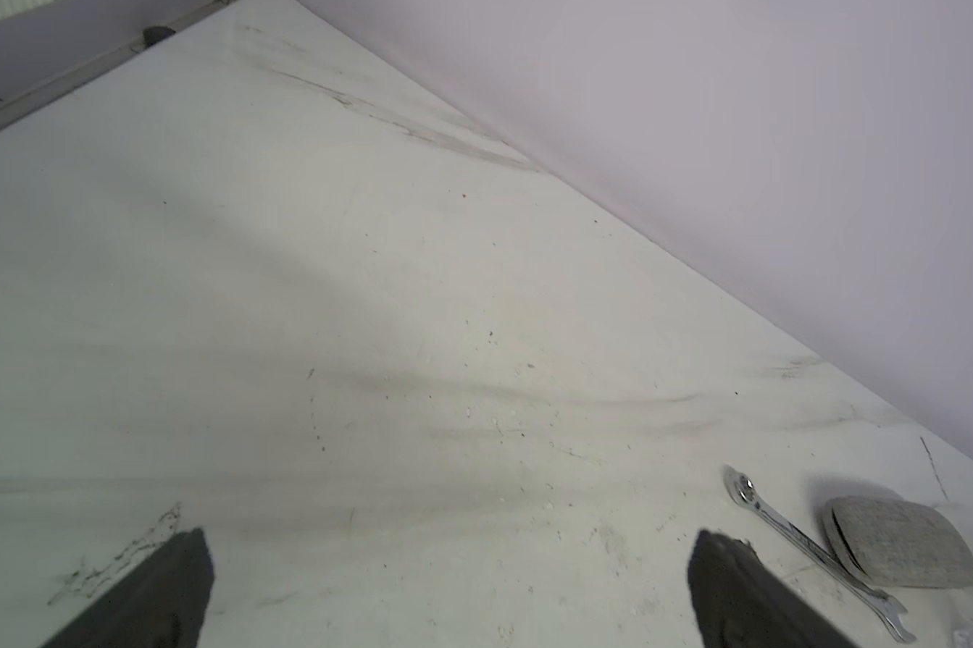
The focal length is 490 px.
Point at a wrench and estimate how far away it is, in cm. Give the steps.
Pixel: (881, 601)
Opposite edges: (724, 472), (901, 624)
Size in the image = √((901 − 724)² + (624 − 472)²) = 233 px
Real size ≈ 17.0 cm
Distance from the camera = focal length × real size / size in the image = 490 × 17.0 / 233 = 35.8 cm
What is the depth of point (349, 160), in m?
0.375
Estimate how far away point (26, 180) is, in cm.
25.5
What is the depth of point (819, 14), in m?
0.386
